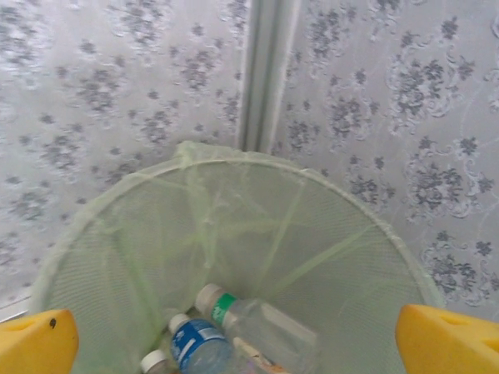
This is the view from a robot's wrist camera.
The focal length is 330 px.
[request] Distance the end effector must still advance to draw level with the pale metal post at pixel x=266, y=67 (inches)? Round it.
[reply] Approximately 14 in.
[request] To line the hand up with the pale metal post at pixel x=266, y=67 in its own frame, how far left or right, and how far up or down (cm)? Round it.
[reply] Move 4 cm to the right and 5 cm up.
